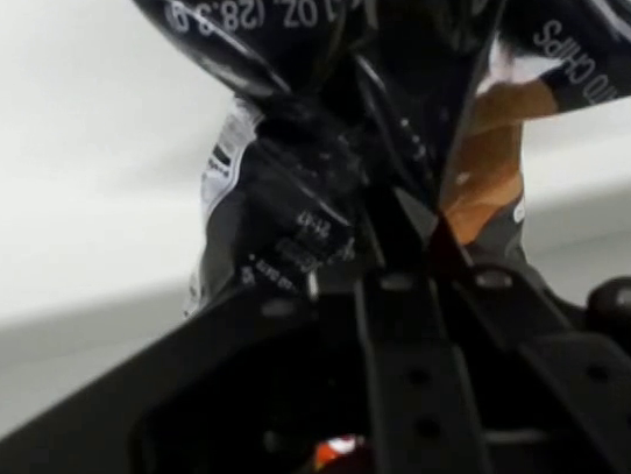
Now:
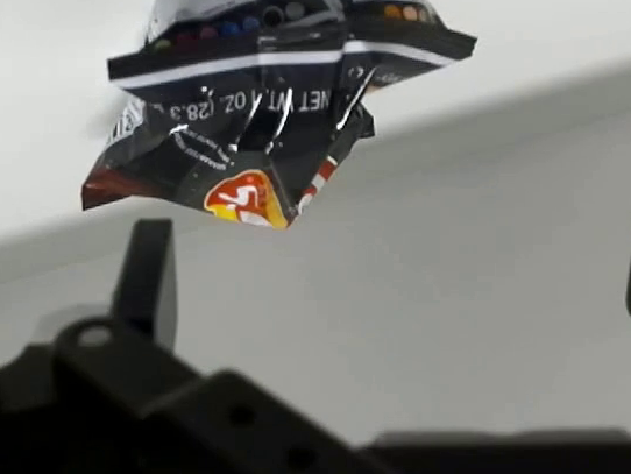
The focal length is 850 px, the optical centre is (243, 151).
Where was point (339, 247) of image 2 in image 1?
hidden
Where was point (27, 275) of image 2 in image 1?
[28, 359]
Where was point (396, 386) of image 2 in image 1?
out of view
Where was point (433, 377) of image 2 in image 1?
out of view
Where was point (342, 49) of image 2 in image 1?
moved
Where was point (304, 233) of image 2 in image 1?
hidden
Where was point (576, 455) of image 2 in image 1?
on the gripper
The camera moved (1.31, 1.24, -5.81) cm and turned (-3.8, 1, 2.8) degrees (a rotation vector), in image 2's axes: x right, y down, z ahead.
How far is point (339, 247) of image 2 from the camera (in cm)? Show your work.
Match in image 1: hidden, so can't triangulate
Depth ≈ 50.3 cm
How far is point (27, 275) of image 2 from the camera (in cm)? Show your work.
Match in image 1: (28, 359)
Lens distortion: small
Corrected for the turn = (28, 359) rotated by (3.8, -1, -2.8) degrees = (24, 311)
Shift in y = 311 - 275 = 36 px
Pixels from centre = 311 - 151 = 160 px
Depth = (focal length · move down - pixels from centre · move ahead) / shift = (850 · 1.24 - 160 · (-5.81)) / 36 = (1054 - (-929.6)) / 36 = 1983.6 / 36 = 55.1 cm
